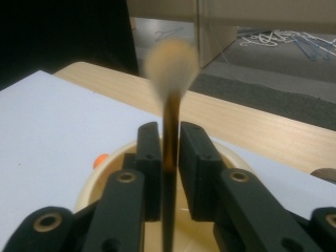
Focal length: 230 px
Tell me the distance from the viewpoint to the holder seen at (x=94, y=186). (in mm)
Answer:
It's 100 mm away.
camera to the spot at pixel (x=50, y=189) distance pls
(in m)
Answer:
The camera is 0.24 m from the spot at pixel (x=50, y=189).
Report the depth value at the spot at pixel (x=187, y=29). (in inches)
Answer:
It's about 89 in away.
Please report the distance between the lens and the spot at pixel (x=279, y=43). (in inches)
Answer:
Close to 74 in.
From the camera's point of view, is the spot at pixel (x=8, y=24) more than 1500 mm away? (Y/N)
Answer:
N
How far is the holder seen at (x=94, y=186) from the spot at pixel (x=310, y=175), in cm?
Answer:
Roughly 21 cm in a straight line.
